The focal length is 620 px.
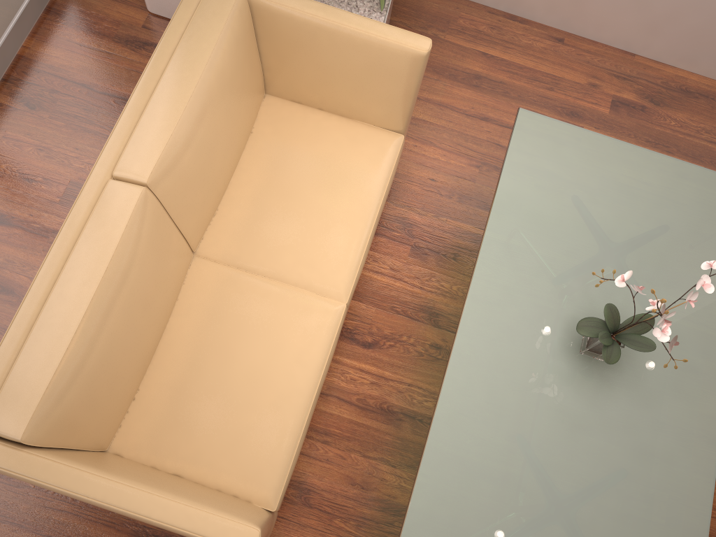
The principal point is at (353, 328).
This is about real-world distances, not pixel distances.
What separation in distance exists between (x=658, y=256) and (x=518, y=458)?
3.03 ft

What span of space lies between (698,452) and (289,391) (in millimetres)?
1362

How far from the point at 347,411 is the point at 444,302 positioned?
65cm

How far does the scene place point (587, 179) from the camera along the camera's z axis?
229 cm

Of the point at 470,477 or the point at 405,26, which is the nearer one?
the point at 470,477

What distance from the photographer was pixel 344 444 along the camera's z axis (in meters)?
2.49

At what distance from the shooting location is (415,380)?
2589mm

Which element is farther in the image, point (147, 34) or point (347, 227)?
point (147, 34)

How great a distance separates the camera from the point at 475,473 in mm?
1936

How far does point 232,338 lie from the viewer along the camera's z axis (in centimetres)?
214

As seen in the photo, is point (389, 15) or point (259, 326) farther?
point (389, 15)

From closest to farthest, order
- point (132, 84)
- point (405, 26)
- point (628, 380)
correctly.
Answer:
point (628, 380), point (132, 84), point (405, 26)

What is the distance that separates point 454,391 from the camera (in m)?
2.01

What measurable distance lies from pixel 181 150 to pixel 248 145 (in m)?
0.51

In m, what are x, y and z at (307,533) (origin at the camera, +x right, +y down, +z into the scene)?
(-0.18, 0.79, 2.37)

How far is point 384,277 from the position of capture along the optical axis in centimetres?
272

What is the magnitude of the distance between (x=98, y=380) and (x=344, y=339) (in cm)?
108

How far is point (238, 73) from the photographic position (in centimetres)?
215

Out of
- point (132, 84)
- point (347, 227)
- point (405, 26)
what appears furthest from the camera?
point (405, 26)

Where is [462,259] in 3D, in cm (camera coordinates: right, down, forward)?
(49, -31, 278)

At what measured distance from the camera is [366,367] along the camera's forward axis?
2588mm

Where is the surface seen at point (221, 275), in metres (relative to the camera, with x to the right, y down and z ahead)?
(-0.48, -0.19, 2.23)

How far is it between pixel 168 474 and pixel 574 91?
8.65 feet
